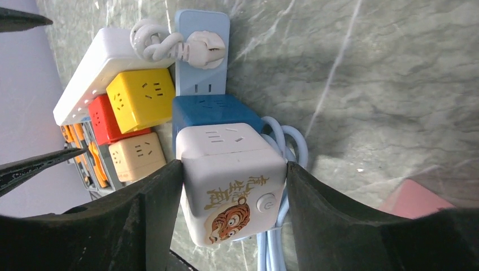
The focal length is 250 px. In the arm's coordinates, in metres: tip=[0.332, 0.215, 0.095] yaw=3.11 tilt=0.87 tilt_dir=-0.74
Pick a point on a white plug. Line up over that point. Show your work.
White plug: at (233, 165)
Where the gripper would land: (234, 165)
Offset right in the picture: about 0.011 m
Offset up in the picture: about 0.007 m
Picture right, in the arm's axes = (cos(yaw), sin(yaw)) = (cos(3.11), sin(3.11)) = (-1.000, 0.032)
Picture up, in the arm's axes = (-sin(yaw), cos(yaw)) = (-0.032, -1.000)
Move = offset right * picture right + offset up * picture up = 0.011 * (-1.000, 0.032) + 0.007 * (-0.032, -1.000) = (-0.011, -0.007) m
Goal = tip + move = (0.332, 0.215) + (-0.011, -0.007) = (0.321, 0.208) m
Length of the move = sqrt((-0.011)^2 + (-0.007)^2) = 0.013 m
Lined up already (within 0.02 m)? 0.013 < 0.02, so yes
